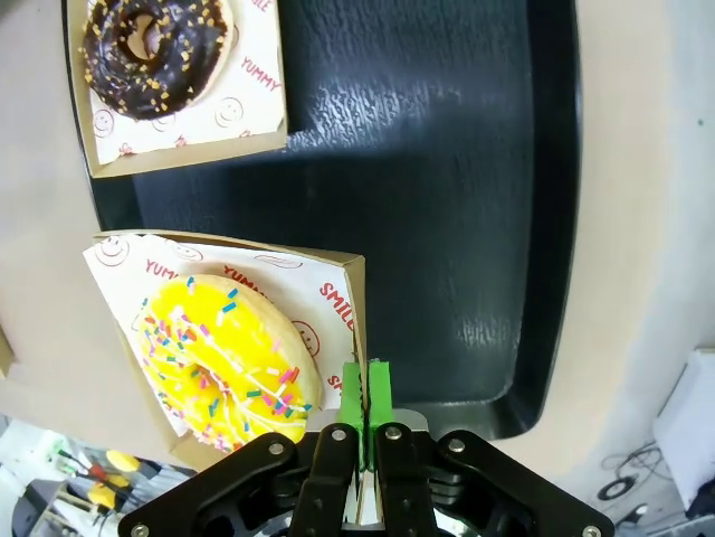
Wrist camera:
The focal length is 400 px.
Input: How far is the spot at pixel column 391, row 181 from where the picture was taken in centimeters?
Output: ~22.1 cm
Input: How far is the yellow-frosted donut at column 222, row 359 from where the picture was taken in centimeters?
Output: ~14.9 cm
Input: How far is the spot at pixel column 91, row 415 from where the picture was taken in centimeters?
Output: ~38.2 cm
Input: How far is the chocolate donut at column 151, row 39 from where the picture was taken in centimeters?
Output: ~17.0 cm
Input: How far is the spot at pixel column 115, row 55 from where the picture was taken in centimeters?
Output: ~16.6 cm
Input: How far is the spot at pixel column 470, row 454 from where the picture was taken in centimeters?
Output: ~9.4 cm
